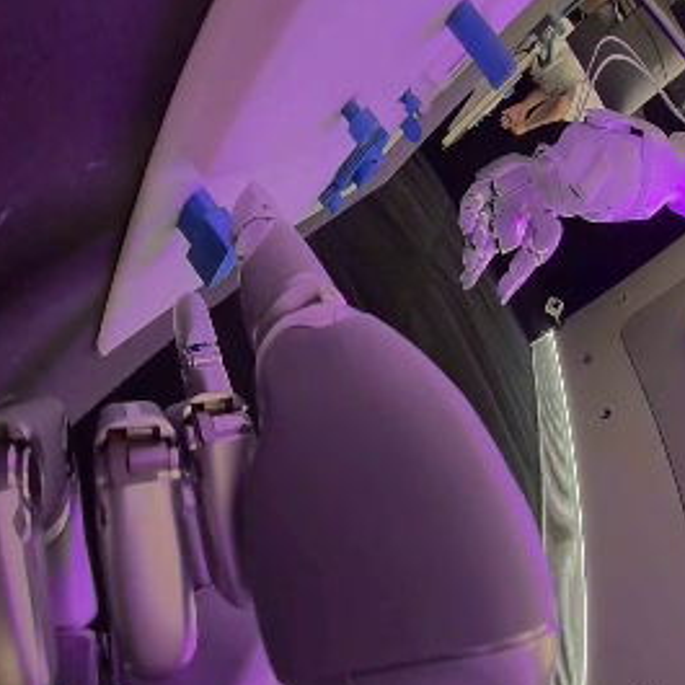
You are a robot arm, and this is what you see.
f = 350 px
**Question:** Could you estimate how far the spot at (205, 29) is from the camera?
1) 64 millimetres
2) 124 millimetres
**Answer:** 1

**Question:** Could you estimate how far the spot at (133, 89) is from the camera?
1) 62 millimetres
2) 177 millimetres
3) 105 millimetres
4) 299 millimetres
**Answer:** 1

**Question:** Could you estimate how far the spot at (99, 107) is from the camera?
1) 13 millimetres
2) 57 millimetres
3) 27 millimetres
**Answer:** 2

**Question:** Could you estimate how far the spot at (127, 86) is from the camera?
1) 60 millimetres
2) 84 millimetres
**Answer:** 1

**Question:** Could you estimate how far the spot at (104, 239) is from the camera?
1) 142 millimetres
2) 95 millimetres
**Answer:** 2

